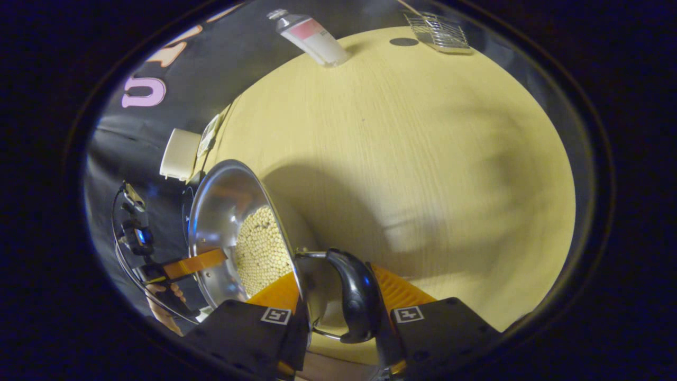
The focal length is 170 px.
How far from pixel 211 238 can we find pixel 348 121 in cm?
31.4

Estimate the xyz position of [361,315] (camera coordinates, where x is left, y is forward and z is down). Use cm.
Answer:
(-1.3, 7.5, 8.0)

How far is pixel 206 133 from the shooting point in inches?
18.58

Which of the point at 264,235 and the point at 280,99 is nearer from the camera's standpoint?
the point at 264,235

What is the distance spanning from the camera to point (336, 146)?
0.20 metres

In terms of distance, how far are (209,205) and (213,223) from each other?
0.127ft

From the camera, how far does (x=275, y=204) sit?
117mm

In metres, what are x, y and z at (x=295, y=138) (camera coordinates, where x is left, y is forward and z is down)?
(0.066, 0.237, -0.095)

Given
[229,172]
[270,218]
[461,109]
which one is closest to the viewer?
[461,109]

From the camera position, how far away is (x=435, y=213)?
0.14m

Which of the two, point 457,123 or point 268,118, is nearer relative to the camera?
point 457,123

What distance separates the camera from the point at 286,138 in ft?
0.81

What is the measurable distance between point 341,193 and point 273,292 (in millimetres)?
134

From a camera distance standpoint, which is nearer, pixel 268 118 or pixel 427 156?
pixel 427 156

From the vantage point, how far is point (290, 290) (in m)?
0.09

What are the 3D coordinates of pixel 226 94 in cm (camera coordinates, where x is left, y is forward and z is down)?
(41.0, 40.6, -41.0)

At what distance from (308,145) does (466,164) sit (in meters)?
0.20

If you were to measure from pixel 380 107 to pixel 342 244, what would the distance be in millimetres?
189

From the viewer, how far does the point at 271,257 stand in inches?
8.09

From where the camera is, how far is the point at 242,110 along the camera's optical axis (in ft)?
1.21

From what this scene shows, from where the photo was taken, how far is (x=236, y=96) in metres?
0.43

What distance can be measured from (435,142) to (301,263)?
17.3cm

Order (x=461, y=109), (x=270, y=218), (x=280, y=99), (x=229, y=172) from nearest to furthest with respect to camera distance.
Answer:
(x=461, y=109) → (x=229, y=172) → (x=270, y=218) → (x=280, y=99)
